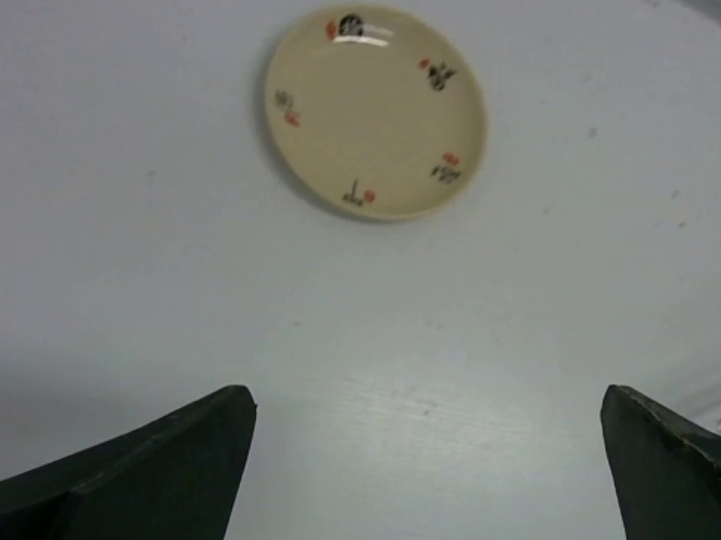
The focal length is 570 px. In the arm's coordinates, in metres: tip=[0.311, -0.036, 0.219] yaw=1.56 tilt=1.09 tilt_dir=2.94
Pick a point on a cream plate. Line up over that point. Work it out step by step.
Cream plate: pixel (375, 105)
Going straight down, the gripper lands at: (316, 420)
Error right in the image ≈ 0.032 m
Error up in the image ≈ 0.213 m
Image right, in the arm's axes = (cos(yaw), sin(yaw)) = (cos(1.56), sin(1.56)) = (0.011, 1.000)
Image up, in the arm's axes = (-sin(yaw), cos(yaw)) = (-1.000, 0.011)
Move = error right · image right + error up · image up = 0.032 · (0.011, 1.000) + 0.213 · (-1.000, 0.011) = (-0.213, 0.034) m
Target = tip + move = (0.311, -0.036) + (-0.213, 0.034) = (0.098, -0.002) m
Length of the move = √((-0.213)² + 0.034²) = 0.216 m
Lined up before the move (within 0.02 m)? 0.216 ≥ 0.02, so no
